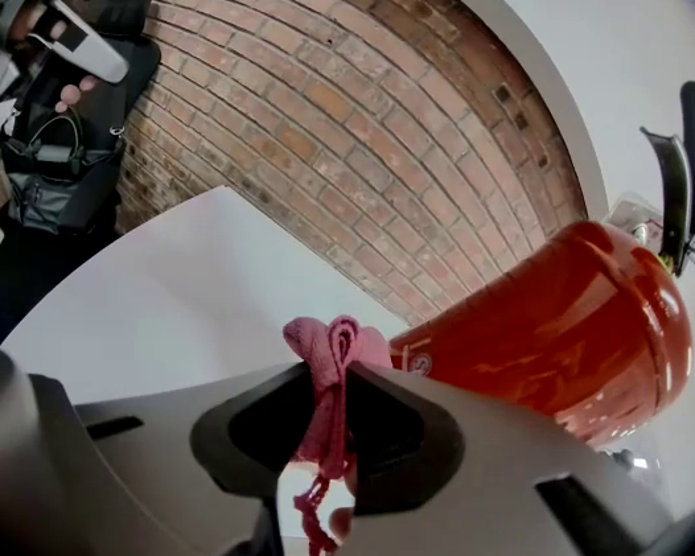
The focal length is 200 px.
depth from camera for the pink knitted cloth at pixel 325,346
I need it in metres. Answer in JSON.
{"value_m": 0.105}
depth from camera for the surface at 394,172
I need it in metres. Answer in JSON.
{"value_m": 0.431}
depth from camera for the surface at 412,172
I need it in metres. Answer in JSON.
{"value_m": 0.426}
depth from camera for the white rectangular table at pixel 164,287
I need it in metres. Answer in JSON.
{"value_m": 0.253}
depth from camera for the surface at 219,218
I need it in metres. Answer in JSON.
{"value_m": 0.406}
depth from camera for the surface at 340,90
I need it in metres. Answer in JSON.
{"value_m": 0.329}
